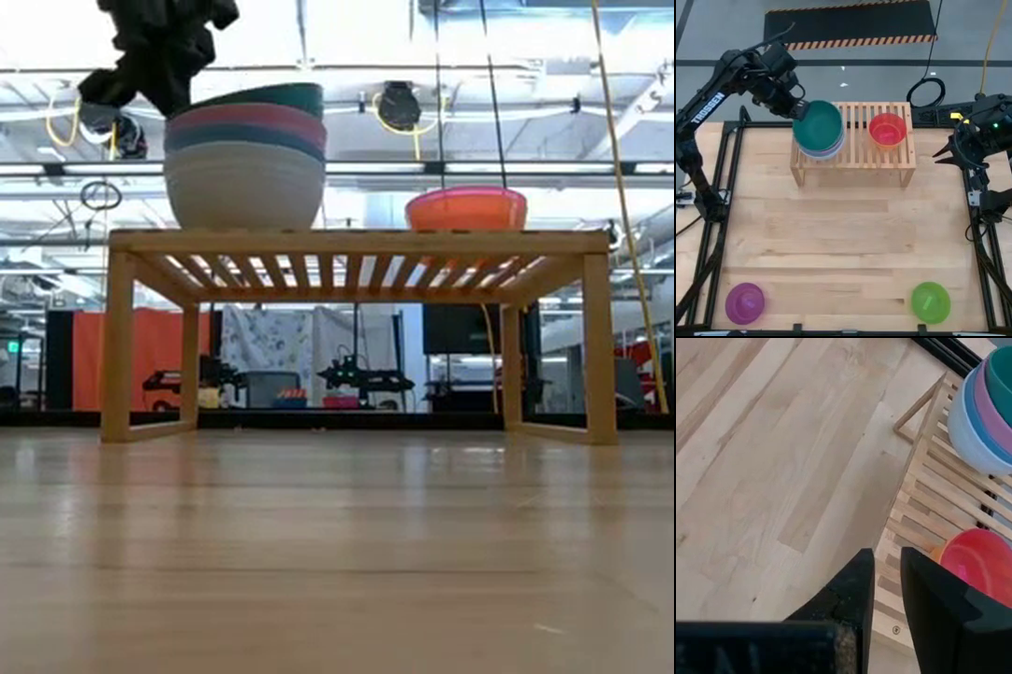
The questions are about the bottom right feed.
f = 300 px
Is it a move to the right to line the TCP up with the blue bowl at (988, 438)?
yep
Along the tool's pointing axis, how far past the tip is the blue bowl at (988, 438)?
251 mm
